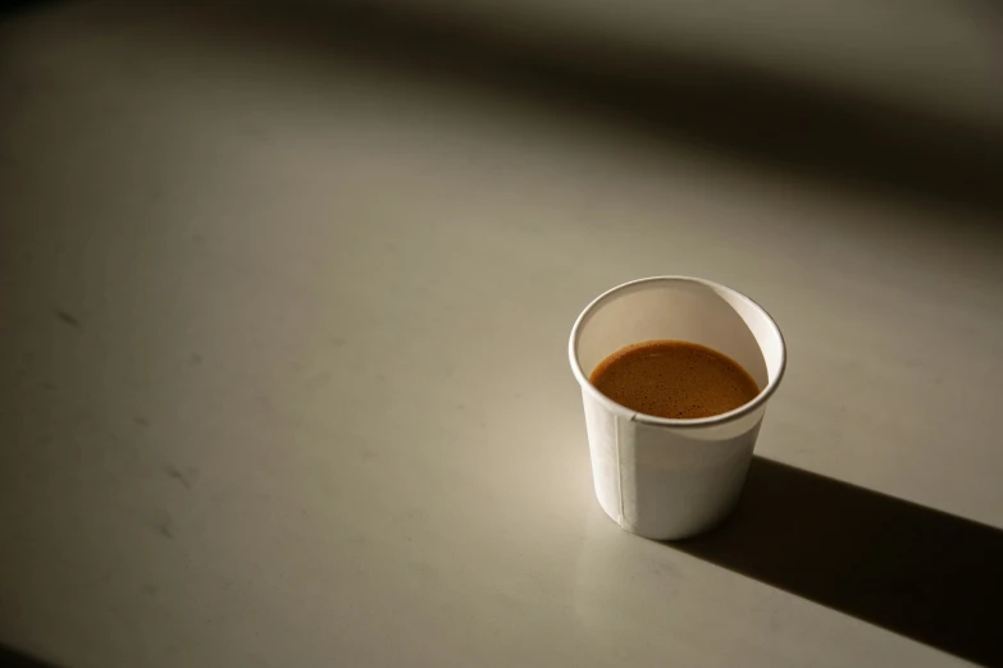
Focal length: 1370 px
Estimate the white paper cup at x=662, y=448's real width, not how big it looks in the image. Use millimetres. 54 mm
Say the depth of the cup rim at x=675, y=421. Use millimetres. 379 mm
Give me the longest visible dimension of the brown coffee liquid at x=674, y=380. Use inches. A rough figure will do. 2 in
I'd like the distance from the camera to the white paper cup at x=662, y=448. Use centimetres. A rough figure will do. 39 cm
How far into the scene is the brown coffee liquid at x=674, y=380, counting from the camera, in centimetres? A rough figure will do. 43 cm
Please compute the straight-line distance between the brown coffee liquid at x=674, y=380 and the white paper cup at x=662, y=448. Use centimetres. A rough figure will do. 4 cm
